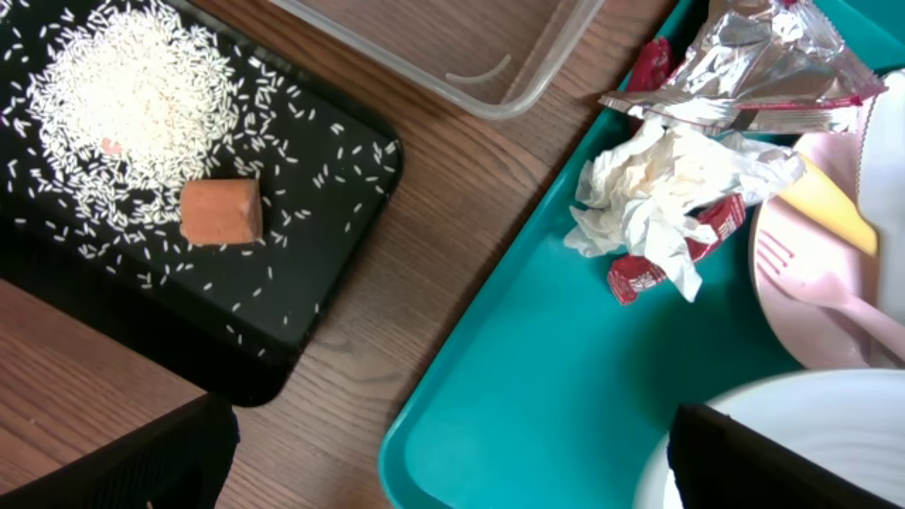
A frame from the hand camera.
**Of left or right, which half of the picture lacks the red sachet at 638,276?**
Left

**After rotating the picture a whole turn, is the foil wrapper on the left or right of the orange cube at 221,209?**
Right

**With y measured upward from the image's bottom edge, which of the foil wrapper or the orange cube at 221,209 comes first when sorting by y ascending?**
The orange cube

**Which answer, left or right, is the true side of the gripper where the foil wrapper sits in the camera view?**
Right

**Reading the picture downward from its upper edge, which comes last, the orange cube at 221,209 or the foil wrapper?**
The orange cube

